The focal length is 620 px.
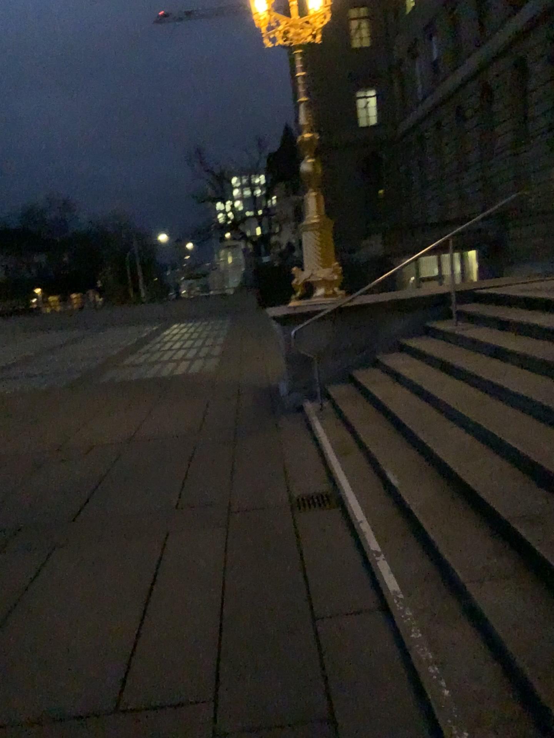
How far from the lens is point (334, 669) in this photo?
2.47m

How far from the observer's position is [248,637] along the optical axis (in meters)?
2.74

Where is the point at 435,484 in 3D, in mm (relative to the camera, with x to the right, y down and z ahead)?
(919, 710, 3535)

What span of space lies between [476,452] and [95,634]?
226 centimetres

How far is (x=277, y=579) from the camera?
3.21 m

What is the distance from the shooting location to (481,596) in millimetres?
2436

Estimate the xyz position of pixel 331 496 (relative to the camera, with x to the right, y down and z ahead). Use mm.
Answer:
(389, 937, 4270)

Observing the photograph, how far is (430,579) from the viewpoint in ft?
9.25

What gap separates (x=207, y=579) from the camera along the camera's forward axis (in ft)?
10.7

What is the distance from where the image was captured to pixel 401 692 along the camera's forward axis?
2289 millimetres

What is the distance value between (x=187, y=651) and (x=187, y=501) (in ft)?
5.70

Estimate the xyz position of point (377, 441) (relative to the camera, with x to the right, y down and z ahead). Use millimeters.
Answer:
(777, 610, 4676)

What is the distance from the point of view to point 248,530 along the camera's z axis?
12.6ft

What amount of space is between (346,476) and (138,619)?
6.12ft

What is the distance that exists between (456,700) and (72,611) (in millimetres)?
1909

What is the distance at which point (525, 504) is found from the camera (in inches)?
113
